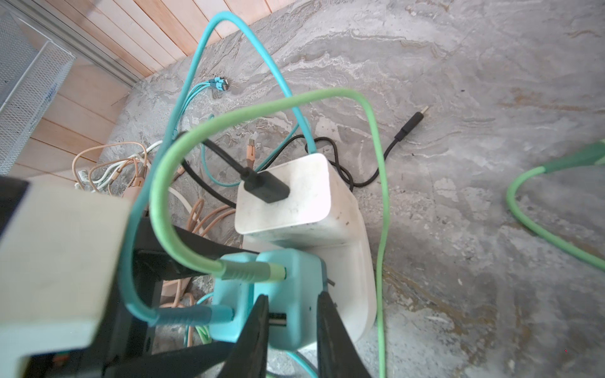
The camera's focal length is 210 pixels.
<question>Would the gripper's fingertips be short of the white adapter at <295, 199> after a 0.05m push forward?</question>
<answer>No</answer>
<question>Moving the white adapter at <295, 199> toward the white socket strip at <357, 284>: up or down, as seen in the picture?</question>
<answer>Down</answer>
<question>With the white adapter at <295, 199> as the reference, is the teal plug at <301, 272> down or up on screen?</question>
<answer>Down</answer>
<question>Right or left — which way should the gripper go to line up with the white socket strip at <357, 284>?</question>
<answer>Right</answer>
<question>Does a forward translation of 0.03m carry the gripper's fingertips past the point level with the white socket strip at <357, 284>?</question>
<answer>Yes</answer>
